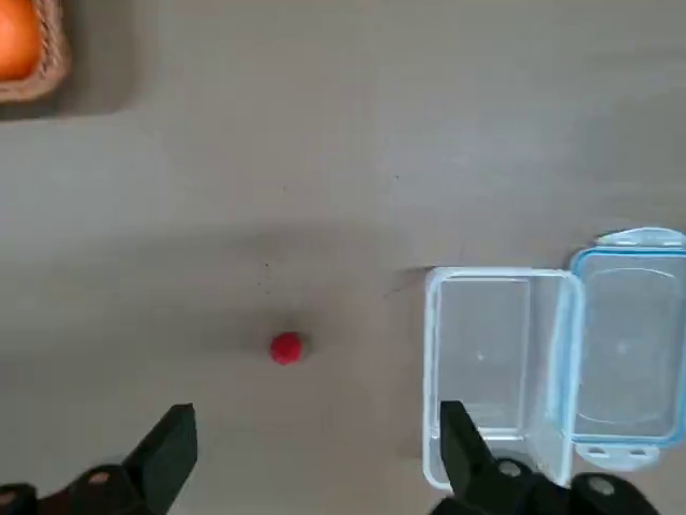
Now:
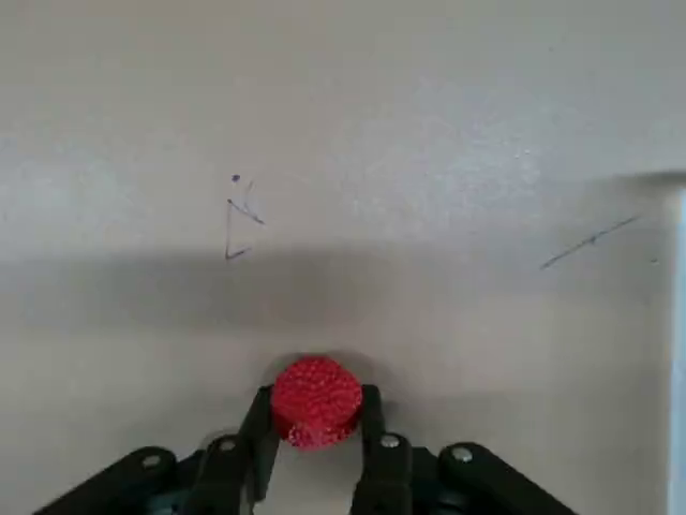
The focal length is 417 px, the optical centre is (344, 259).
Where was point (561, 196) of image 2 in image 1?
[387, 275]
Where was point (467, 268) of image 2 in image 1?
[353, 300]
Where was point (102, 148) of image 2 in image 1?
[218, 253]
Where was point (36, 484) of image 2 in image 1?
[193, 376]
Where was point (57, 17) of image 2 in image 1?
[202, 206]
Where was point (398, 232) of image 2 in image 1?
[327, 286]
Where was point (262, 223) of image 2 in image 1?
[277, 282]
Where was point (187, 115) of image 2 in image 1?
[249, 242]
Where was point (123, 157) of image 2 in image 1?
[226, 257]
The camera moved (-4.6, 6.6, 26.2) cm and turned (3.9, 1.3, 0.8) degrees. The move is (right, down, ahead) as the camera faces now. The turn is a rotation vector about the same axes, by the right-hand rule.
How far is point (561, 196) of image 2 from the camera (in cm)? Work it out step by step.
In image 1: (387, 275)
Lens distortion: small
Corrected for the turn = (387, 275) rotated by (-3.9, -1.3, -0.8) degrees = (378, 303)
Shift in x = 378 − 561 = -183 px
Pixels from centre = 378 − 344 = 34 px
Depth = (focal length × move right − pixels from centre × move ahead) ÷ shift = (417 × (-4.6) − 34 × 26.2) ÷ (-183) = (-1918.2 − 890.8) ÷ (-183) = -2809 ÷ (-183) = 15.3 cm
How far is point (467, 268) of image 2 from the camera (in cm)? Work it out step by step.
In image 1: (353, 300)
Lens distortion: small
Corrected for the turn = (353, 300) rotated by (-3.9, -1.3, -0.8) degrees = (344, 329)
Shift in x = 344 − 467 = -123 px
Pixels from centre = 344 − 344 = 0 px
Depth = (focal length × move right − pixels from centre × move ahead) ÷ shift = (417 × (-4.6) − 0 × 26.2) ÷ (-123) = (-1918.2 − 0) ÷ (-123) = -1918.2 ÷ (-123) = 15.6 cm
